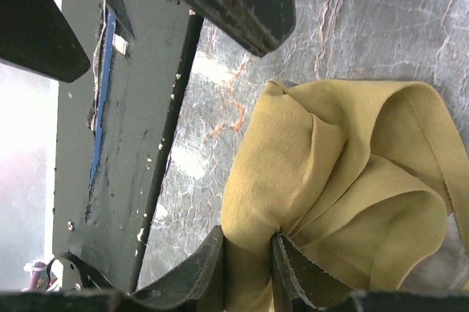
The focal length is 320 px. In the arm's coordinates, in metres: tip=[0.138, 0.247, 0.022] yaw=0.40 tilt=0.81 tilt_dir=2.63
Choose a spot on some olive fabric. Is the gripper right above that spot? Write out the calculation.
Olive fabric: pixel (356, 168)
Where the gripper would land: (267, 227)
Gap right in the image: about 0.045 m
Gap up in the image: about 0.037 m
Image right, in the arm's axes = (cos(yaw), sin(yaw)) = (cos(0.40), sin(0.40)) = (0.921, 0.389)
Image up, in the arm's axes = (-sin(yaw), cos(yaw)) = (-0.389, 0.921)
Move = gap right * image right + gap up * image up = 0.045 * (0.921, 0.389) + 0.037 * (-0.389, 0.921) = (0.027, 0.052) m
New position = tip + move = (0.138, 0.247) + (0.027, 0.052) = (0.165, 0.299) m
Length of the move = sqrt(0.027^2 + 0.052^2) = 0.059 m
Lined up (within 0.02 m)? 0.059 >= 0.02, so no
